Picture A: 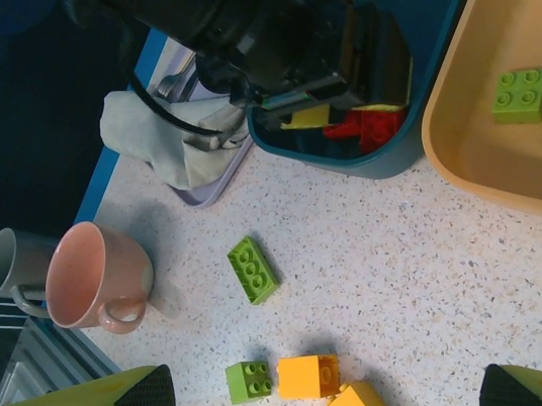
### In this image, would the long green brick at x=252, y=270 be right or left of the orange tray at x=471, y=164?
Left

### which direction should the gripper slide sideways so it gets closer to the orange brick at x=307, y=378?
Left

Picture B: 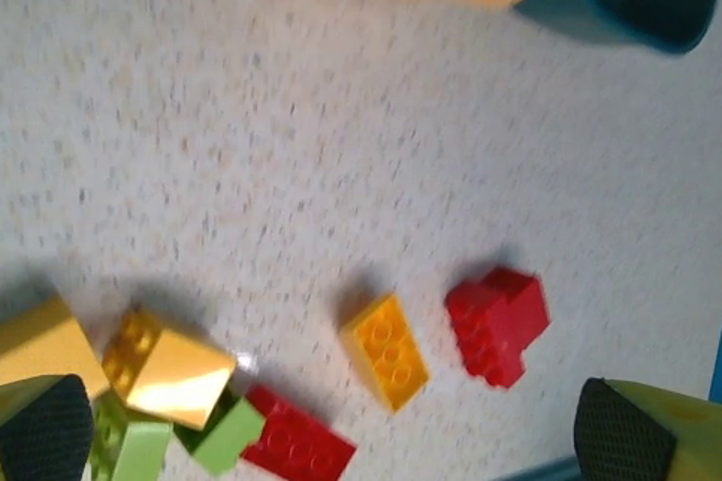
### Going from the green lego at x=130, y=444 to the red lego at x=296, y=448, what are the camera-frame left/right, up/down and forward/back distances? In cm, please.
Right: 6.2 centimetres, down: 2.7 centimetres, forward: 5.8 centimetres

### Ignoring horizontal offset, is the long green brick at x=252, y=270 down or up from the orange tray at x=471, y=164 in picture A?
Down

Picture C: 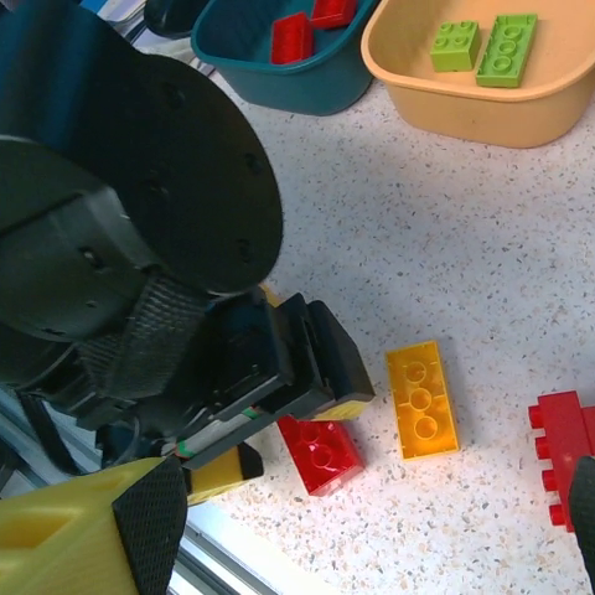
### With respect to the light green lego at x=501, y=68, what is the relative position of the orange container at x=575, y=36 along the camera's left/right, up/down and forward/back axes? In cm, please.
Right: 5.8 centimetres, up: 2.8 centimetres, forward: 0.7 centimetres

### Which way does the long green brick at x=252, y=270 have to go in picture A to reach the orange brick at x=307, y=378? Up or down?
Down

